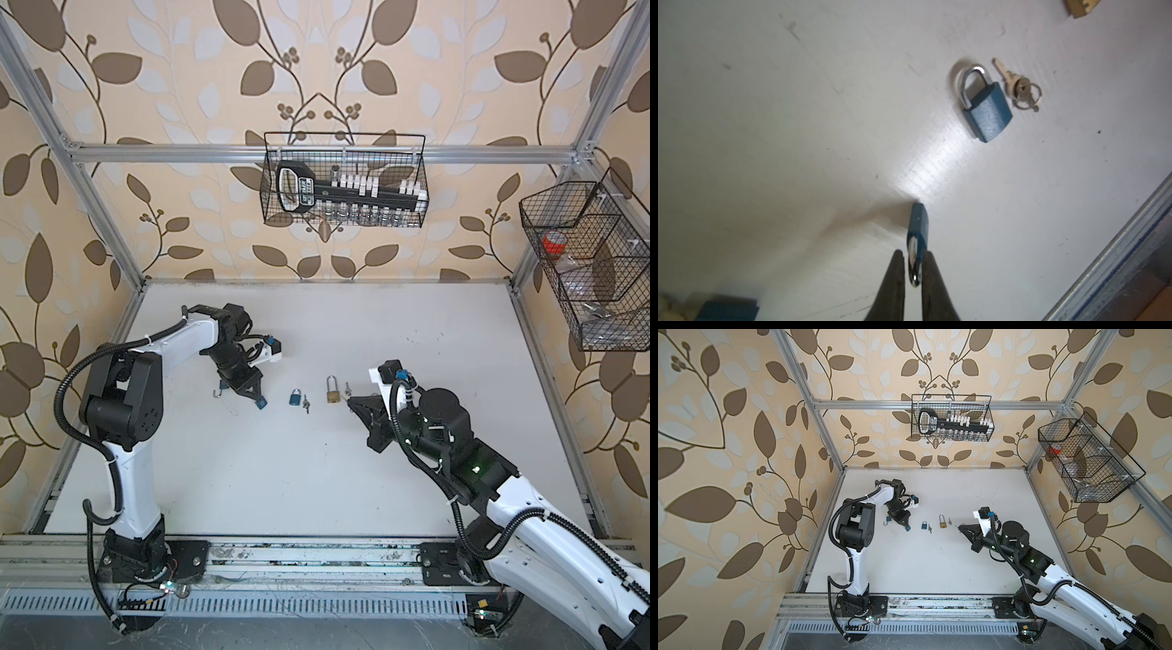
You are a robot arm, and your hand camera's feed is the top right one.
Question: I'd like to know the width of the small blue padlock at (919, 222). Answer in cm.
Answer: 1.1

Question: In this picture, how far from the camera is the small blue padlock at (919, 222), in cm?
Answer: 10.4

